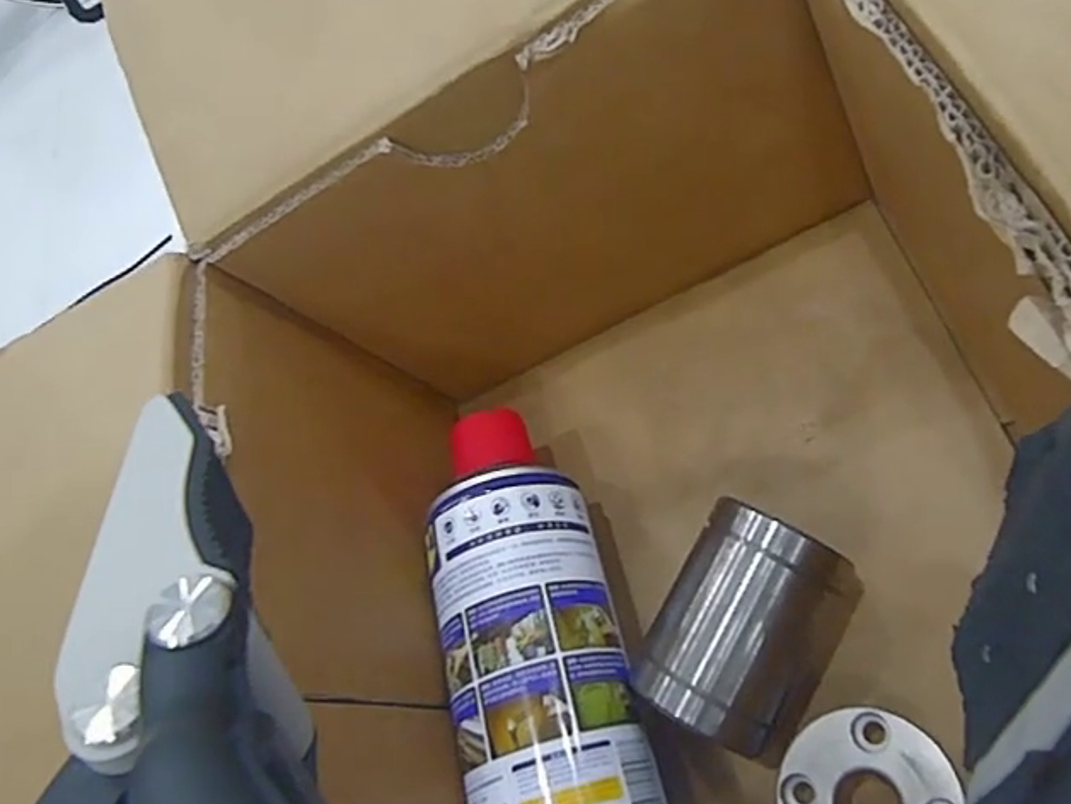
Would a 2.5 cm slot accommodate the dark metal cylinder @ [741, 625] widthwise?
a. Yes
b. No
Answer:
b. No
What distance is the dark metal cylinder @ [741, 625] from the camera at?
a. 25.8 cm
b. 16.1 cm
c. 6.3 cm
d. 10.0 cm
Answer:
a. 25.8 cm
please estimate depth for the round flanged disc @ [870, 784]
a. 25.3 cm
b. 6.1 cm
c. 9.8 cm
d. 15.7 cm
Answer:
a. 25.3 cm
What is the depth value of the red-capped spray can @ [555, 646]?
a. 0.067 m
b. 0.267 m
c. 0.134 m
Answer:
b. 0.267 m
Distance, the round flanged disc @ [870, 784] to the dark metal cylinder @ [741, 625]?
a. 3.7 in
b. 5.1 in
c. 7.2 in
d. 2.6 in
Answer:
d. 2.6 in
